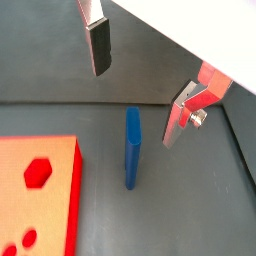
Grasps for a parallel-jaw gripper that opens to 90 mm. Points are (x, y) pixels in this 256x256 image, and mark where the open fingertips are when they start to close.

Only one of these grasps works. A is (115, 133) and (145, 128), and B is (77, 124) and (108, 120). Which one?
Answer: A

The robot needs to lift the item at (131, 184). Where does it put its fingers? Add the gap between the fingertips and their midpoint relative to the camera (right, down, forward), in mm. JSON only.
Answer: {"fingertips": [[117, 144], [146, 144]], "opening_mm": 37, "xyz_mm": [9, 16, 196]}

